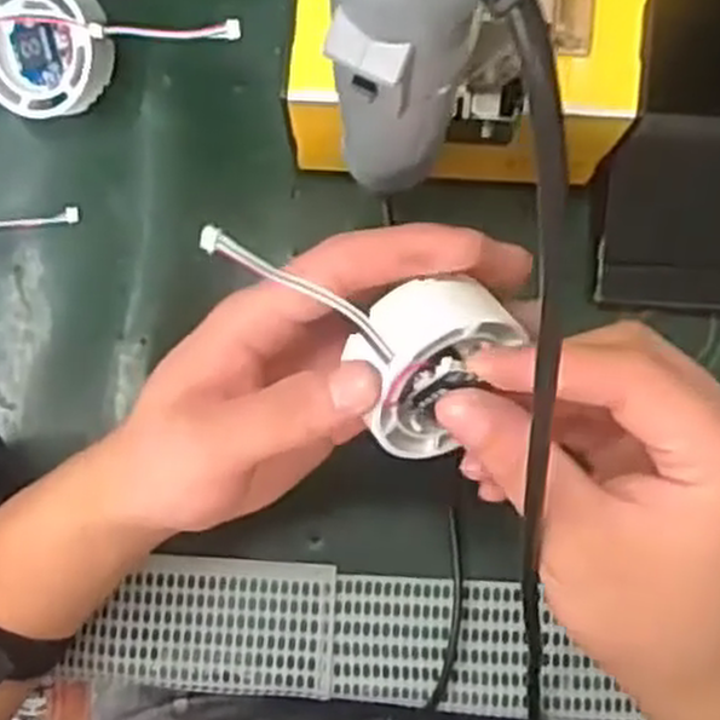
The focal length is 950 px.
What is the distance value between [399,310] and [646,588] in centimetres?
10.7

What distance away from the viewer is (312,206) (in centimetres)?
42.5

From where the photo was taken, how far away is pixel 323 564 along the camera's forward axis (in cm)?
39.5

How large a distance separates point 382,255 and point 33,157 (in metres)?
0.211

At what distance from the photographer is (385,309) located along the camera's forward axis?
0.937 ft

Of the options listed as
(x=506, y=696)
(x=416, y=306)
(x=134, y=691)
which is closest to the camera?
(x=416, y=306)

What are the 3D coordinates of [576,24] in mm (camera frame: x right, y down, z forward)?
(73, -113, 352)

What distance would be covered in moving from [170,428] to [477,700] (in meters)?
0.186

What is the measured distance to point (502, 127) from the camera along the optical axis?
1.196 feet

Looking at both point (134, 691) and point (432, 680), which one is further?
point (134, 691)

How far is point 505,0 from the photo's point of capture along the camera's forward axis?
5.99 inches

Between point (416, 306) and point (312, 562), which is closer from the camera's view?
point (416, 306)

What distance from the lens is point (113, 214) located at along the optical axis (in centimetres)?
41.9

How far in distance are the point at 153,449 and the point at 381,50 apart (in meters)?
0.149

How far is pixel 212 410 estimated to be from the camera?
285 mm

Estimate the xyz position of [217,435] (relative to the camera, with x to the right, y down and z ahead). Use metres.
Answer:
(-0.044, 0.023, 0.284)

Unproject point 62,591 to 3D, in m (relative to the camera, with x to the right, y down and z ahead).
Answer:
(-0.108, 0.084, 0.328)

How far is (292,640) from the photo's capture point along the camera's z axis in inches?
15.42

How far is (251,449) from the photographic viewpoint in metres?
0.286

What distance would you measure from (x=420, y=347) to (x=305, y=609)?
164 mm

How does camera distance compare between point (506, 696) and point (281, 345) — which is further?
point (506, 696)

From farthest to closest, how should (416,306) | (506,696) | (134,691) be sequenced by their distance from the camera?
1. (134,691)
2. (506,696)
3. (416,306)

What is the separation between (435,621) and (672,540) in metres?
0.142
